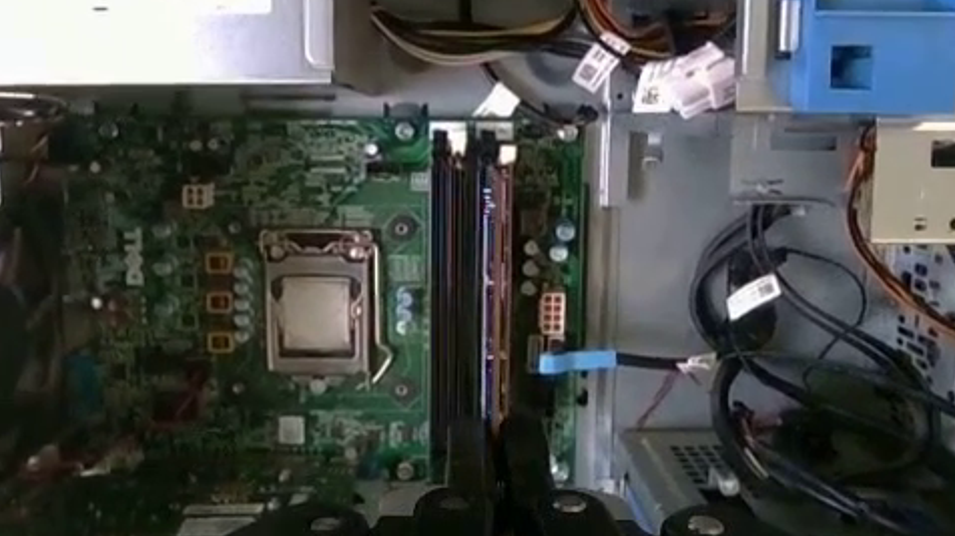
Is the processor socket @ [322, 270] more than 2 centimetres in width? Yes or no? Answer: yes
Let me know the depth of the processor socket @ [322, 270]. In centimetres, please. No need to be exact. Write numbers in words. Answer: thirty-five centimetres
